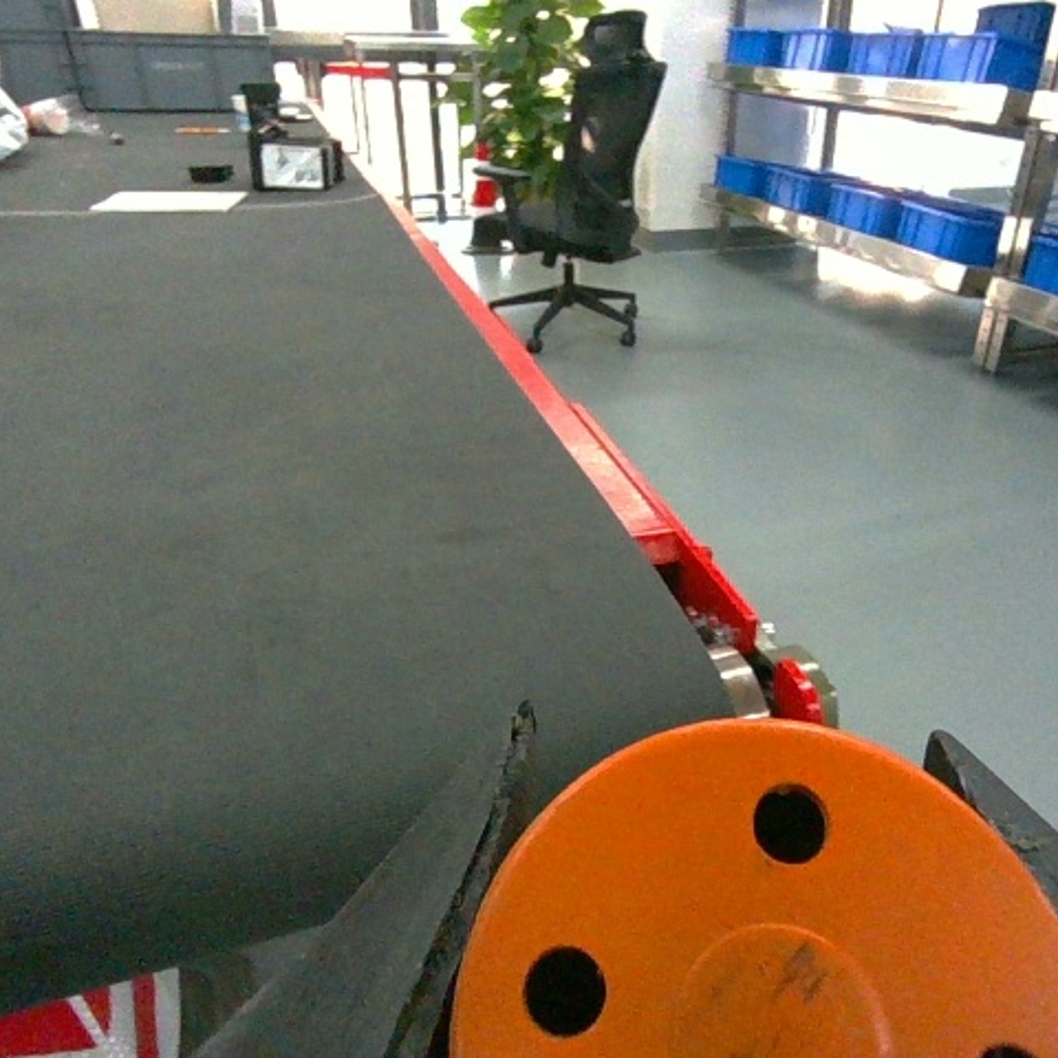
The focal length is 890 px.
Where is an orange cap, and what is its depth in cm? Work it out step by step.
Pixel: (774, 926)
Endpoints: (492, 888), (1039, 888)
Size in the image = 1039 - 492 = 547 px
Physical size ~ 4.0 cm
Distance = focal length * physical size / size in the image = 890 * 4.0 / 547 = 6.5 cm
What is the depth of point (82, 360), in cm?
84.0
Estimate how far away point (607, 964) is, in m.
0.064
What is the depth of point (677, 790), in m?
0.069
